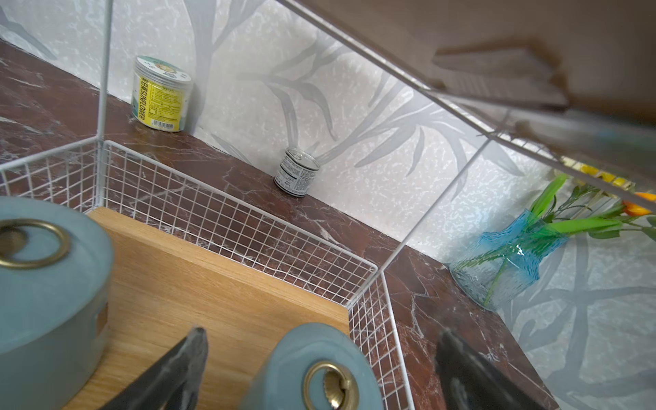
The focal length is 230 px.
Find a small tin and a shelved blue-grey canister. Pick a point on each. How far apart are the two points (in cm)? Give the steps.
Small tin: at (299, 167), depth ≈ 42.7 cm
Shelved blue-grey canister: at (55, 246), depth ≈ 10.4 cm
Gap in the image plane ≈ 11.8 cm
Depth gap = 42.7 − 10.4 = 32.3 cm
Distance = √(gap in the image plane² + depth gap²) = √(11.8² + 32.3²) = 34.4 cm
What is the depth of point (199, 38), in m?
0.400
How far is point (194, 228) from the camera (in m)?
0.282
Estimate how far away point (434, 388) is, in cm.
28.3
